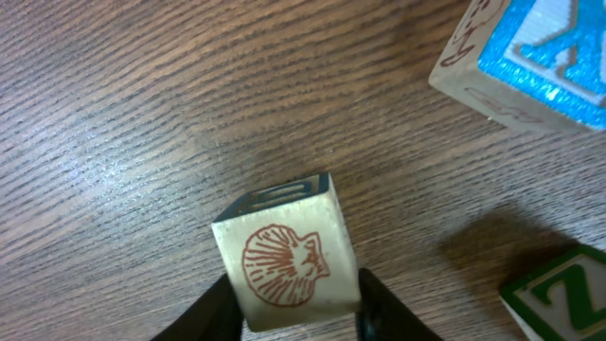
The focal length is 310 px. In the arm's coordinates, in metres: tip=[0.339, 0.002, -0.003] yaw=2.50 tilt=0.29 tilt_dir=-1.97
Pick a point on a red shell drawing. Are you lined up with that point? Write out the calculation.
Red shell drawing: pixel (285, 265)
Going straight down, the gripper lands at: (299, 282)
Offset right in the image ≈ -0.002 m
Offset up in the image ≈ 0.015 m
Image right, in the arm's axes = (cos(yaw), sin(yaw)) = (cos(2.50), sin(2.50)) = (-0.801, 0.598)
Image up, in the arm's axes = (-sin(yaw), cos(yaw)) = (-0.598, -0.801)
Move = offset right × image right + offset up × image up = -0.002 × (-0.801, 0.598) + 0.015 × (-0.598, -0.801) = (-0.007, -0.013) m
New position = tip + move = (0.339, 0.002) + (-0.007, -0.013) = (0.332, -0.011) m
Length of the move = √((-0.007)² + (-0.013)²) = 0.015 m
Lined up (within 0.02 m)? 0.015 < 0.02, so yes
